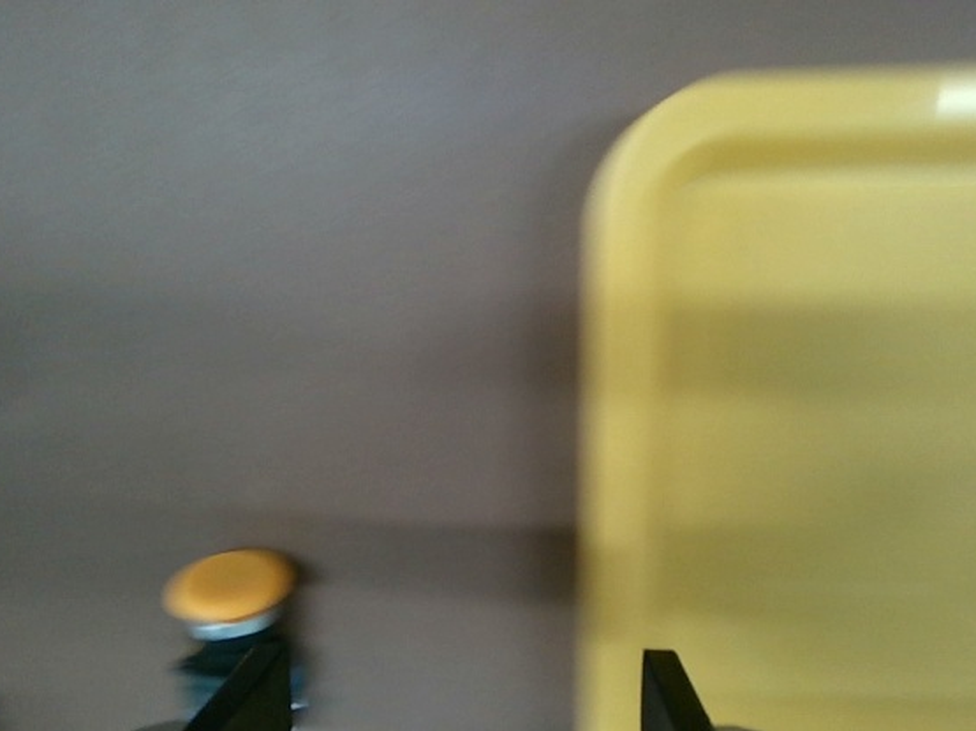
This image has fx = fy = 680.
From the wrist cam's point of view, where is the yellow tray at <832, 256> relative to the gripper's aim, horizontally and vertically? I need it in inches. Reply in plain English. Answer: The in-plane displacement between the gripper axis and the yellow tray at <832, 256> amounts to 4 in to the right and 4 in up.
Can you tell me the distance from the gripper's fingers to the yellow button at <236, 585>? I need it in inches. Reply in plain English. Answer: The gap between the jaw tips and the yellow button at <236, 585> is about 5 in.
Project the fingertip-to-yellow tray at <832, 256> vector onto the approach axis: how long is it? I need it in inches. Reply in plain English. Answer: The gripper's remaining advance to be level with the yellow tray at <832, 256> is 3 in.
